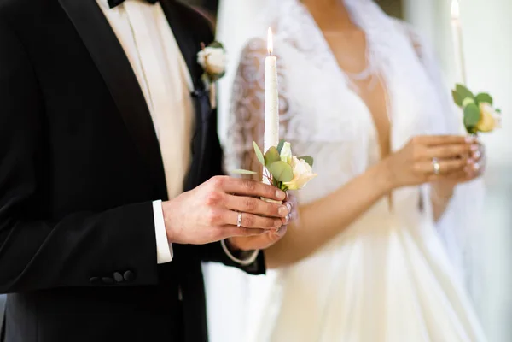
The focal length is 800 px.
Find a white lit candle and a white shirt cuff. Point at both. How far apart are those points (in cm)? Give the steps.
White lit candle: pixel (271, 102), depth ≈ 104.1 cm
White shirt cuff: pixel (161, 235), depth ≈ 122.0 cm
Offset in the image plane ≈ 24.8 cm
Depth offset = 122.0 - 104.1 = 17.9 cm
Total distance = √(offset in the image plane² + depth offset²) = √(24.8² + 17.9²) = 30.6 cm
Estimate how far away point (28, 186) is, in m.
1.201
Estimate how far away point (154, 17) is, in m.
1.483
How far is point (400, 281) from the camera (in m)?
1.604
